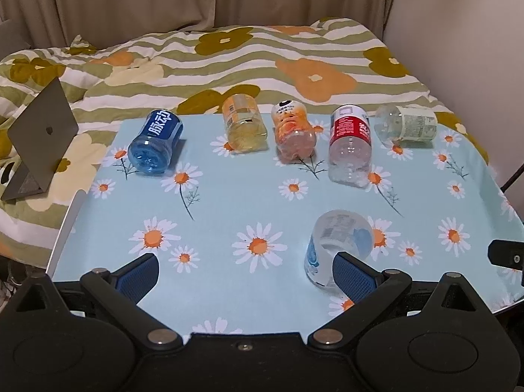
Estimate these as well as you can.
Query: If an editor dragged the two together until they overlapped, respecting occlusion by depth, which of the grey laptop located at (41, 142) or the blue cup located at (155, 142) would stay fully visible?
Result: the blue cup
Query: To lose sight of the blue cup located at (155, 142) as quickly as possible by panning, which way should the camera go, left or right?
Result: right
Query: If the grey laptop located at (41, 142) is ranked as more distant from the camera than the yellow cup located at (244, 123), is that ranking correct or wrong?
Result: correct
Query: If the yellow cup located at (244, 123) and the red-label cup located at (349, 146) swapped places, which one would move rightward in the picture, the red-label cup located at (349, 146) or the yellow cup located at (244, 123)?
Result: the yellow cup
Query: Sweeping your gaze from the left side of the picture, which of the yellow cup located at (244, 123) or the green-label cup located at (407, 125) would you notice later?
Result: the green-label cup
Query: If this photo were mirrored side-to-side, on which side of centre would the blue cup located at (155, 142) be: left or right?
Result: right
